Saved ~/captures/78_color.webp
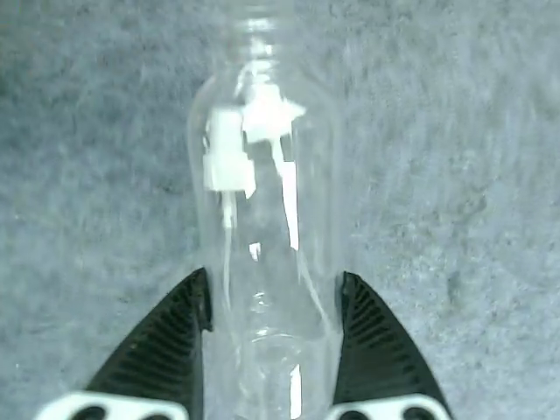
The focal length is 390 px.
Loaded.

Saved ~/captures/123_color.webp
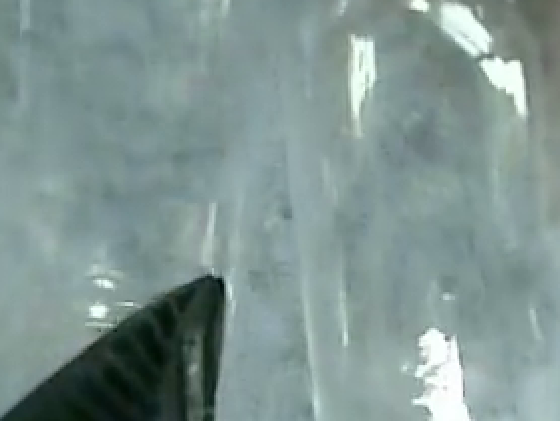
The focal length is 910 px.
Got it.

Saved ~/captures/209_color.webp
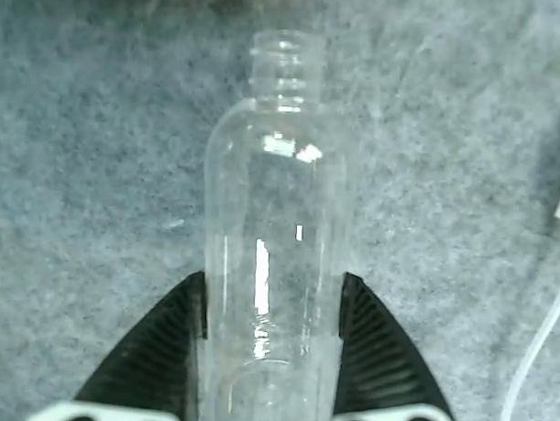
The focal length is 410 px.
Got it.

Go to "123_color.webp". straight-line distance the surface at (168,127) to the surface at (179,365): 5.0 cm
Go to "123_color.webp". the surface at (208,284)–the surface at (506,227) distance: 4.5 cm
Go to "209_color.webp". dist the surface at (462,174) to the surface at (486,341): 6.2 cm
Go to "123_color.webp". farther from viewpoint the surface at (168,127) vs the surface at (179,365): the surface at (168,127)
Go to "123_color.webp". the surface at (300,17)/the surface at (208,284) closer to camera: the surface at (208,284)
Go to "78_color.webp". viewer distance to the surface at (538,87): 20.3 cm
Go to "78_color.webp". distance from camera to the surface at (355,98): 19.3 cm
